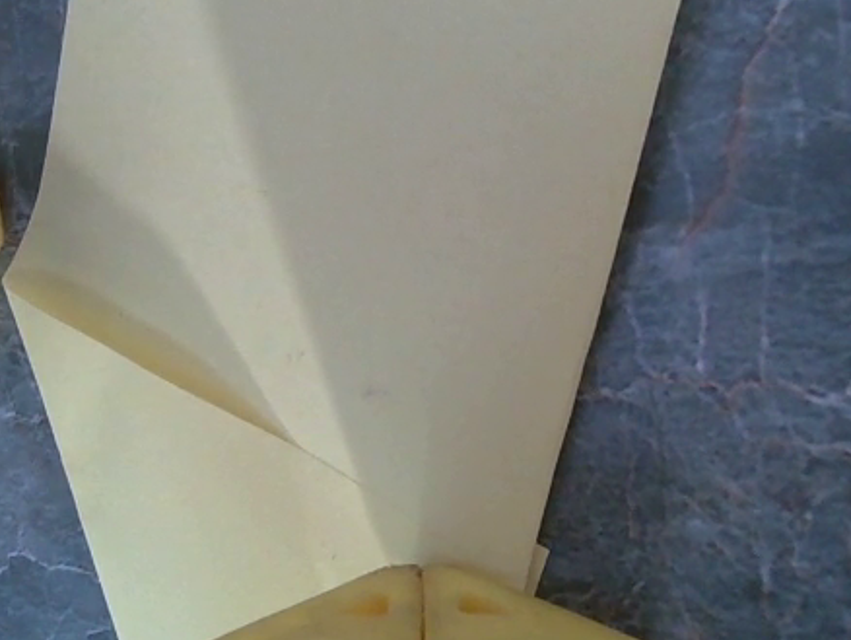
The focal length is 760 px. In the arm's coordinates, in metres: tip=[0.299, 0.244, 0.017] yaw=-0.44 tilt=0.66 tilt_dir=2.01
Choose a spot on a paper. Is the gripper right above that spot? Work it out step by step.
Paper: at (356, 92)
Going straight down, the gripper lands at: (435, 601)
Gap right in the picture ≈ -0.010 m
Gap up in the picture ≈ 0.063 m
Picture right, in the arm's axes = (cos(yaw), sin(yaw)) = (cos(-0.44), sin(-0.44)) = (0.905, -0.426)
Picture up, in the arm's axes = (-sin(yaw), cos(yaw)) = (0.426, 0.905)
Move = gap right × picture right + gap up × picture up = -0.010 × (0.905, -0.426) + 0.063 × (0.426, 0.905) = (0.018, 0.061) m
Goal = tip + move = (0.299, 0.244) + (0.018, 0.061) = (0.317, 0.305) m
Distance to move = √(0.018² + 0.061²) = 0.064 m
Lined up (within 0.02 m)? 0.064 ≥ 0.02, so no
